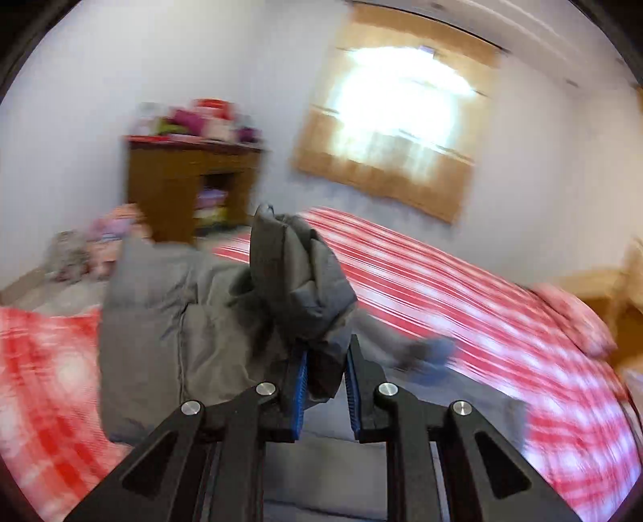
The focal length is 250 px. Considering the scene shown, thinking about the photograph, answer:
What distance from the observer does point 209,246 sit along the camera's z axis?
1.707 metres

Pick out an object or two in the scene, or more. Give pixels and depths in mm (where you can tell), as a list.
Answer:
- sleeve [297, 281]: 96 mm
- jacket [160, 321]

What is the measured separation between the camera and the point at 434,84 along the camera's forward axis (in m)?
1.395

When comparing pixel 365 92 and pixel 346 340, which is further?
pixel 365 92

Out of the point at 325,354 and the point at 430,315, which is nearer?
the point at 325,354

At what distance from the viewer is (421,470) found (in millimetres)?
40

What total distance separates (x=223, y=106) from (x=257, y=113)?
0.392 m

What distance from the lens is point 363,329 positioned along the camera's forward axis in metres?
0.343

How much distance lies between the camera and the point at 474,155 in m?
1.539

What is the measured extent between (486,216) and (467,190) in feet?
0.911

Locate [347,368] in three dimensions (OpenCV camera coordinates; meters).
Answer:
(0.010, 0.036, 0.091)

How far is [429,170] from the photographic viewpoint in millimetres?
1709

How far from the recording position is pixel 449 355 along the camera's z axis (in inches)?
11.98

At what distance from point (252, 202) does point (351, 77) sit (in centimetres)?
144.7

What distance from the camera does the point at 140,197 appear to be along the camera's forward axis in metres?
1.215

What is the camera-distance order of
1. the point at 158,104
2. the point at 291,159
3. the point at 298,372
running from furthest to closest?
the point at 291,159 > the point at 158,104 > the point at 298,372

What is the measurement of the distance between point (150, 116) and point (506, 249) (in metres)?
2.920

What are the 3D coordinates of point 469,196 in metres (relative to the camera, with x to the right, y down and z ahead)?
(1.187, -0.645, 1.694)
